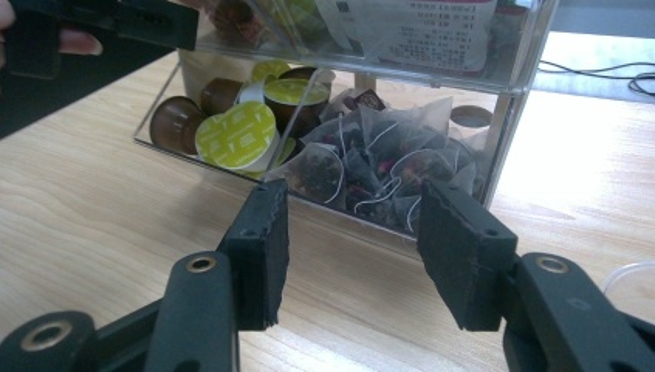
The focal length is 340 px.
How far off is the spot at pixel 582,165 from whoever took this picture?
Roughly 31.6 centimeters.
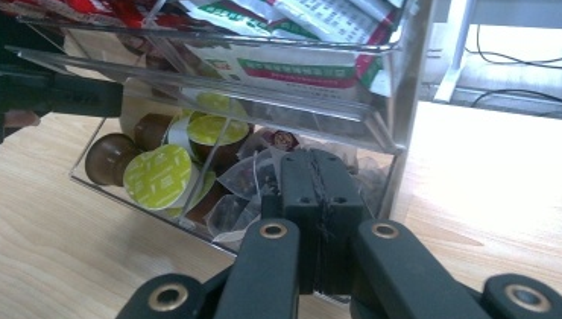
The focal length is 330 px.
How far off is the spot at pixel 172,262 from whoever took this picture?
Roughly 29.8 centimeters.
